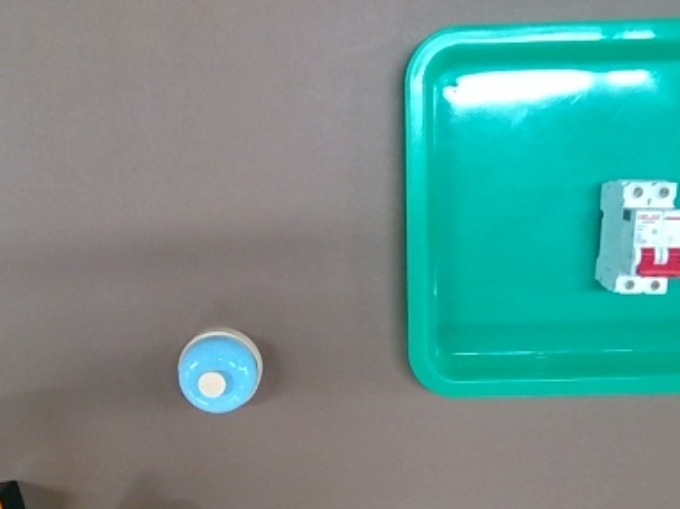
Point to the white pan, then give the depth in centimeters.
Not found.
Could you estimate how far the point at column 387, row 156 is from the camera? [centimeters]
51
